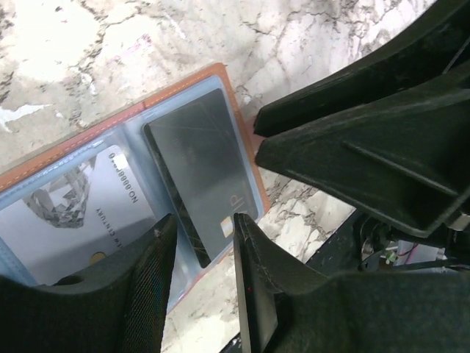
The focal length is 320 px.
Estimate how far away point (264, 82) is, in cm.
21.2
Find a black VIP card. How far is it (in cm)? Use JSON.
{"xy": [190, 135], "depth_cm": 16.1}
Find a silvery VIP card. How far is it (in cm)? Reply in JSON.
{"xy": [64, 227], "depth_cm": 12.3}
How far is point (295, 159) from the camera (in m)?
0.14
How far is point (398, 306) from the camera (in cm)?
3.2
